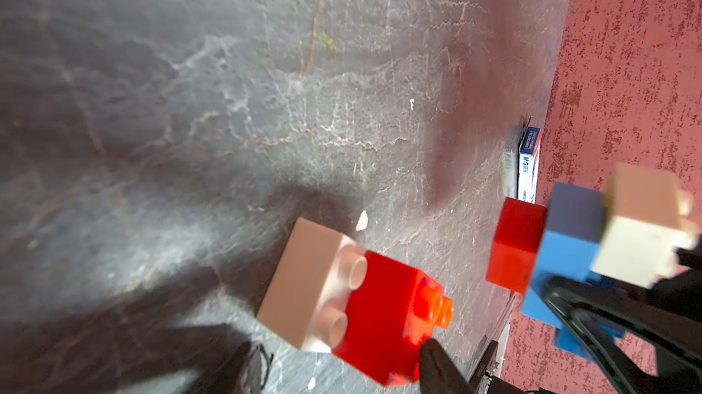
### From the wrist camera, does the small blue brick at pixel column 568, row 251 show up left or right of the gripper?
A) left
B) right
B) right

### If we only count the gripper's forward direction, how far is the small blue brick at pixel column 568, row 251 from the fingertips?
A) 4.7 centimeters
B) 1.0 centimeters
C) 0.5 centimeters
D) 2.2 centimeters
A) 4.7 centimeters

